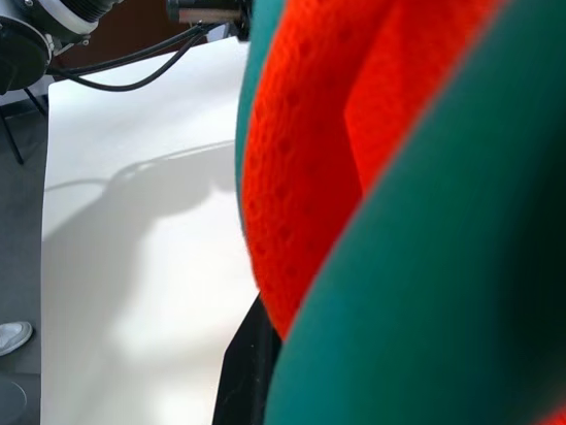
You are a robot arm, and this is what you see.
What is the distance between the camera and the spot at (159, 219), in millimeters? 352 mm
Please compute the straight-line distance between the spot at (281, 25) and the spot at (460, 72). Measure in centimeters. 2.5 cm
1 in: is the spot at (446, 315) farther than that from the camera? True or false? true
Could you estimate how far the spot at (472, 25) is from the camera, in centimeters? 6.1 cm
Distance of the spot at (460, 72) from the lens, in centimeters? 5.2 cm
